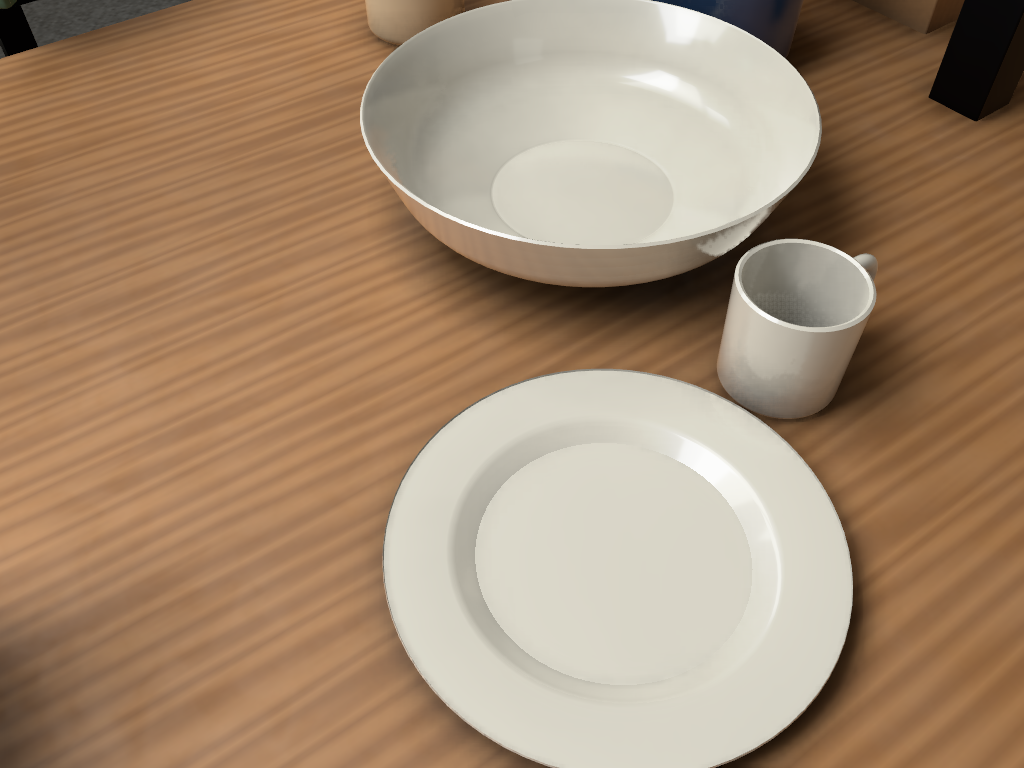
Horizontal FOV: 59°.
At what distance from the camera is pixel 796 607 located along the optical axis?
0.49m

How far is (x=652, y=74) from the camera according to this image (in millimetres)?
801

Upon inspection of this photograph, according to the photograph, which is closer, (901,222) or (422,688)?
(422,688)

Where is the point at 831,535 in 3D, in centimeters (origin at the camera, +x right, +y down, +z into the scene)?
(18.0, 8.5, 51.3)

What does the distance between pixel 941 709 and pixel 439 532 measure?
0.914 ft

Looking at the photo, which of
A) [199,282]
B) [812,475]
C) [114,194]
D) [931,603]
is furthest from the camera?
[114,194]

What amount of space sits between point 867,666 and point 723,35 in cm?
52.0

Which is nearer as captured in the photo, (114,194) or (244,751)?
(244,751)

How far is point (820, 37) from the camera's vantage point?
36.25 inches

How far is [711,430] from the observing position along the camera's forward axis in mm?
566

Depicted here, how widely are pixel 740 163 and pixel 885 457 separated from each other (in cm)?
28.1

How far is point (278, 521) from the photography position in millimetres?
543

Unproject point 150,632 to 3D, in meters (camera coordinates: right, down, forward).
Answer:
(-0.197, 0.135, 0.496)

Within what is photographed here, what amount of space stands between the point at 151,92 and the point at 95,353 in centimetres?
34.3

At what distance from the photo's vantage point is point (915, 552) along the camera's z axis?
0.53m

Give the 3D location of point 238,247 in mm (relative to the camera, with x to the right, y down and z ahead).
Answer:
(-213, -106, 710)

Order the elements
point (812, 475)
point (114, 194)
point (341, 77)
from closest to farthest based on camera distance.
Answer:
point (812, 475)
point (114, 194)
point (341, 77)

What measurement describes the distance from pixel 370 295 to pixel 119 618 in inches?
11.11

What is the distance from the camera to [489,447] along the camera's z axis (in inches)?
22.00

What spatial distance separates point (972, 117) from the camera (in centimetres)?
81.9

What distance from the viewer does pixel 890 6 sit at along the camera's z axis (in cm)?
94.0

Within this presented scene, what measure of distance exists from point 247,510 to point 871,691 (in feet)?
1.19

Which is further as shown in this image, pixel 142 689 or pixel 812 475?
pixel 812 475
